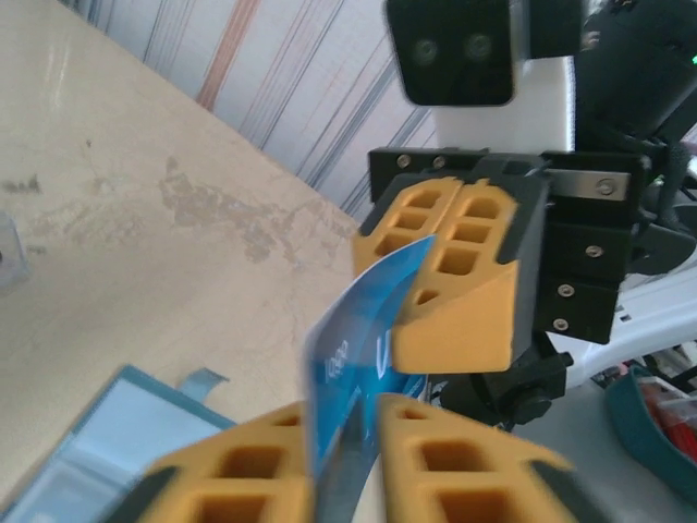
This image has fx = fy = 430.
**The card holder at (109,436) — depth? Measure in centimetres.**
The camera is 27.7 centimeters from the card holder at (109,436).

**So how far away from us is the surface at (520,71) in this picture? Measure in centimetres.**
I'd say 13.6 centimeters.

**The surface at (157,194) vs the surface at (285,381): is the first one farther from the camera?**
Yes.

**Depth of the surface at (689,282) from the viewer? Measure in centimetres.**
37.8 centimeters, roughly.

**Camera-to-surface at (82,213) range? Measure in centimetres.**
Roughly 38.9 centimeters from the viewpoint.

